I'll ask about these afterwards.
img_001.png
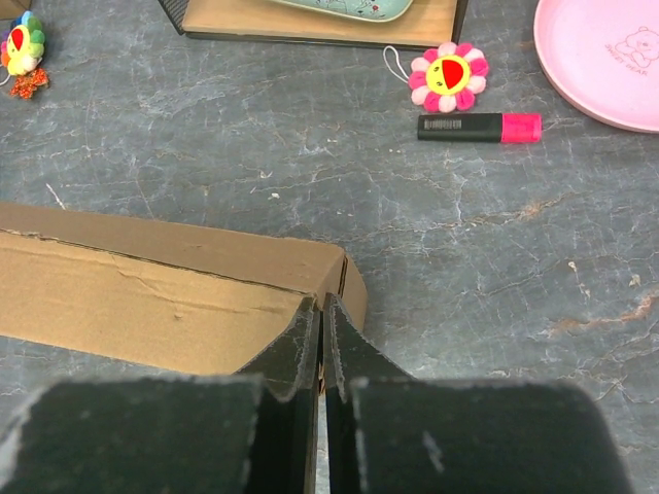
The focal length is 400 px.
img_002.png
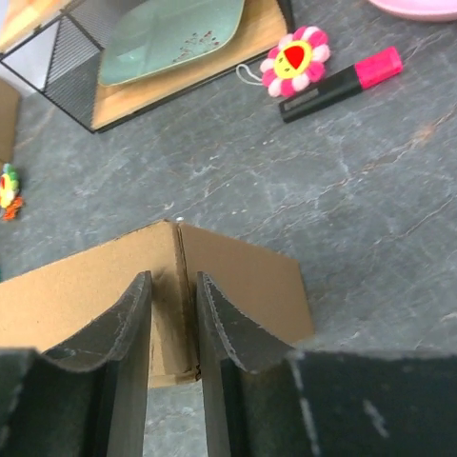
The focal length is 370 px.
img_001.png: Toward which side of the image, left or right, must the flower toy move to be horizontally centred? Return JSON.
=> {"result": "right"}
